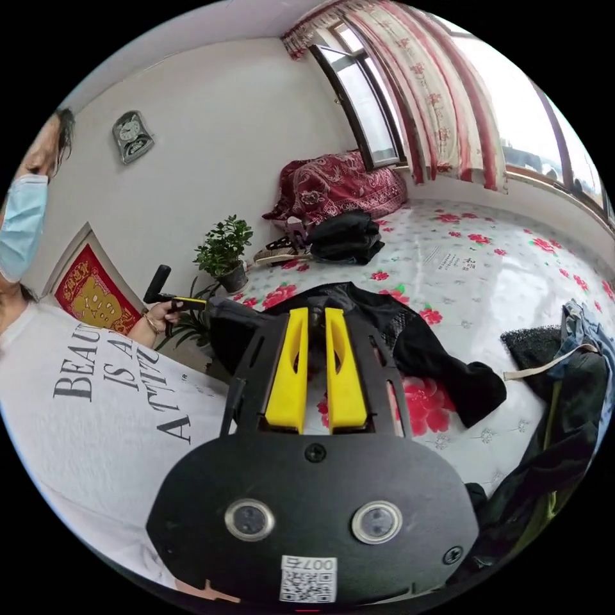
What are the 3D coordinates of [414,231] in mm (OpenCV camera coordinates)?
(728, -568, 1045)

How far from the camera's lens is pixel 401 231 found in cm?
109.7

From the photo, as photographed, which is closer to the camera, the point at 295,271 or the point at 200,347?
the point at 295,271

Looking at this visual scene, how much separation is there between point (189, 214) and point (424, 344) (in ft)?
5.59

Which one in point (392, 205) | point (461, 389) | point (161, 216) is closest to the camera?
point (461, 389)

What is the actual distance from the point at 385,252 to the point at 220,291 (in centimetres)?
120.1

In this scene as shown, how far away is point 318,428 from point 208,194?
66.65 inches

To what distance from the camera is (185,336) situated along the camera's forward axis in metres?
1.46

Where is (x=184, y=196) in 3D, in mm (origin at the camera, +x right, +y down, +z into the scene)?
(-989, -937, 1053)

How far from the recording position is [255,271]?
1427 mm

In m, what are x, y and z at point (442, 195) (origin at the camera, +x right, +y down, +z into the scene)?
(1.308, -1.156, 1.230)

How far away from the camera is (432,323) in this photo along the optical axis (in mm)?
526

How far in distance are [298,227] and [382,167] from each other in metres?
1.12

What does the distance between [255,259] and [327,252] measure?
2.082 feet

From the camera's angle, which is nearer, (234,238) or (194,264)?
(234,238)

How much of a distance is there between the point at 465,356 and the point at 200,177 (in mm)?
1928

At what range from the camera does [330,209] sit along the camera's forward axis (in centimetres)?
123.9

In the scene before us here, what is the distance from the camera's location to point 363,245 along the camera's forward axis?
896 millimetres

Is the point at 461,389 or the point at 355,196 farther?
the point at 355,196

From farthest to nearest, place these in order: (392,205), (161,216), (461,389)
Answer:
(392,205) → (161,216) → (461,389)

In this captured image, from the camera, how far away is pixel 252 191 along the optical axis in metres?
1.34

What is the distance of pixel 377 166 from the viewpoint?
129.2 cm

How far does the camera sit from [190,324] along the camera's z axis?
1415 millimetres
